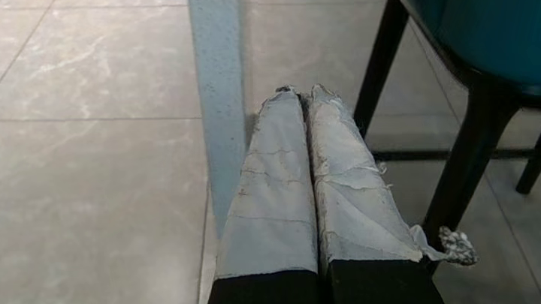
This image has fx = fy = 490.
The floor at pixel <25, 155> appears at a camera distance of 1.17 meters.
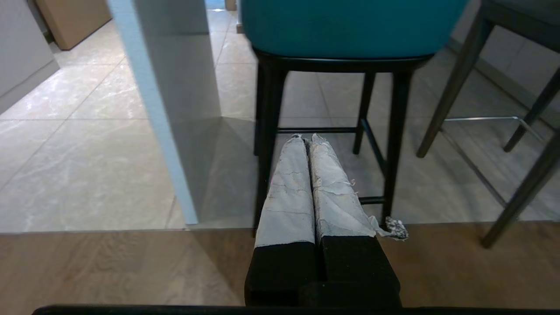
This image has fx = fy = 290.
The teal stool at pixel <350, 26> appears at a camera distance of 0.47 meters.
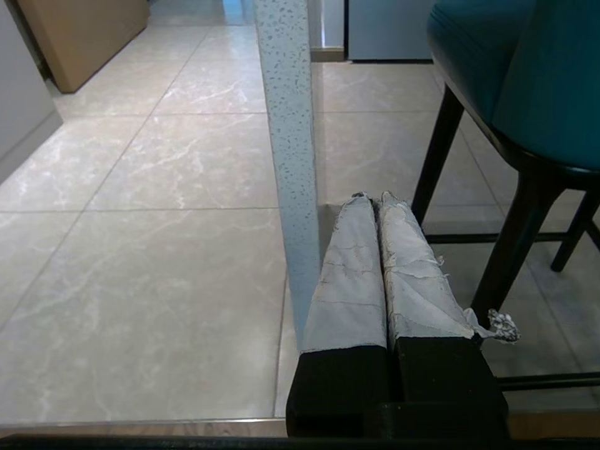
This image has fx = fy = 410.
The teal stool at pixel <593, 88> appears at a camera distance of 0.30 meters.
